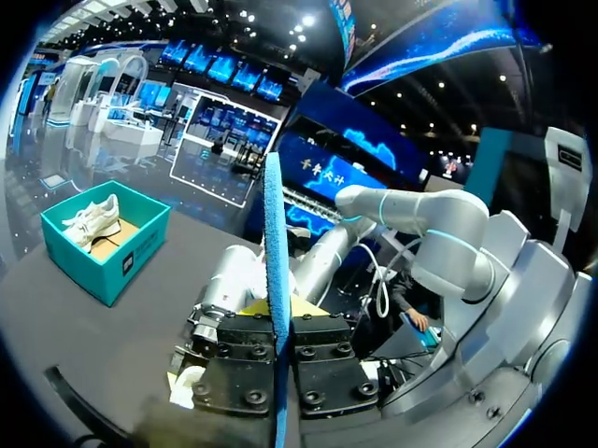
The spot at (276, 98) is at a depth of 5.27 m.
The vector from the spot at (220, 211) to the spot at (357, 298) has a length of 2.72 m.
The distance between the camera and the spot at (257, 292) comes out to 0.42 m.
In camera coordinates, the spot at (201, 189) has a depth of 3.88 m.
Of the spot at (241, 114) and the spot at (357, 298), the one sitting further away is the spot at (241, 114).
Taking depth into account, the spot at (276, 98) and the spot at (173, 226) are 5.98 m apart.
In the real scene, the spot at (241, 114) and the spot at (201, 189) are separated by 2.98 m, point to point.
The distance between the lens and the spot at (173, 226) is 0.73 m.
